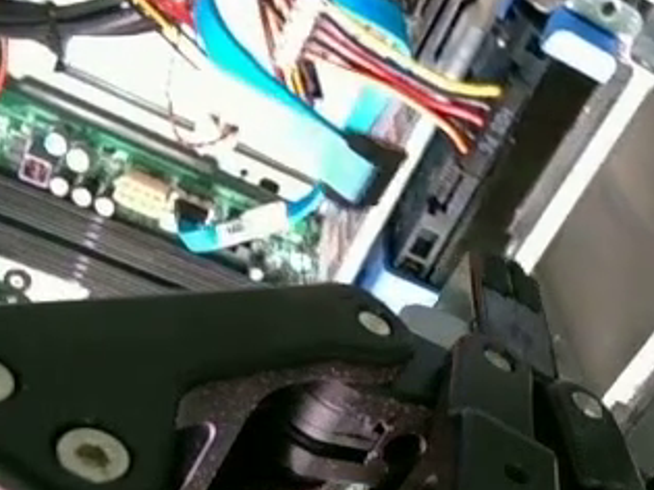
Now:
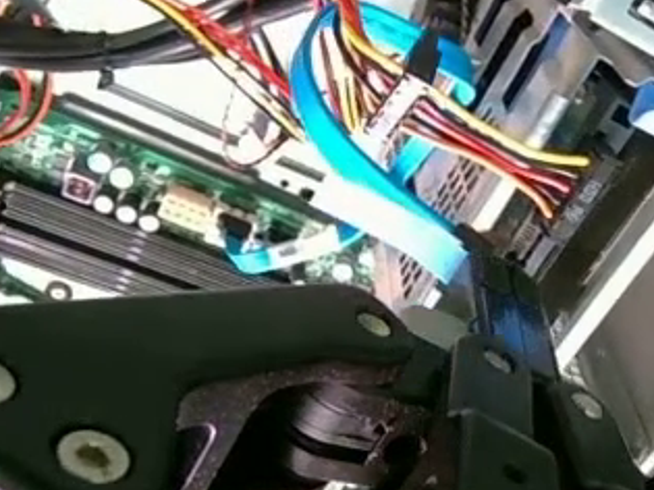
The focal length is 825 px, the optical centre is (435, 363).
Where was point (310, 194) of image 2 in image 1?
[270, 185]
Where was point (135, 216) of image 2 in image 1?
[91, 199]
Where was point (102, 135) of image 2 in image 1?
[59, 118]
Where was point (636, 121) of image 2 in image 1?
[547, 47]
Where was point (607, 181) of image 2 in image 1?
[518, 109]
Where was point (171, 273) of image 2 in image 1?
[126, 260]
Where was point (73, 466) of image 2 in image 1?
on the gripper
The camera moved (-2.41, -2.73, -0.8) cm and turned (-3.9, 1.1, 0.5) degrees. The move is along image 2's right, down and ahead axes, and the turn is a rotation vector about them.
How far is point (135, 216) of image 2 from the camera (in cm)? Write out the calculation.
Same point in image 1: (91, 199)
Lens distortion: small
Without the rotation = (91, 199) rotated by (3.9, -1.1, -0.5) degrees = (65, 141)
Disparity in y = 141 − 216 = -75 px
Pixels from centre = 141 − 363 = -222 px
Depth = (focal length × move down − pixels from centre × move ahead) / disparity = (825 × (-2.73) − (-222) × (-0.8)) / (-75) = (-2252.25 − 177.6) / (-75) = -2429.85 / (-75) = 32.4 cm
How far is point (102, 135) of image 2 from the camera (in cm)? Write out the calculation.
Same point in image 1: (59, 118)
Lens distortion: small
Without the rotation = (59, 118) rotated by (3.9, -1.1, -0.5) degrees = (28, 56)
Disparity in y = 56 − 135 = -79 px
Pixels from centre = 56 − 363 = -307 px
Depth = (focal length × move down − pixels from centre × move ahead) / disparity = (825 × (-2.73) − (-307) × (-0.8)) / (-79) = (-2252.25 − 245.6) / (-79) = -2497.85 / (-79) = 31.6 cm
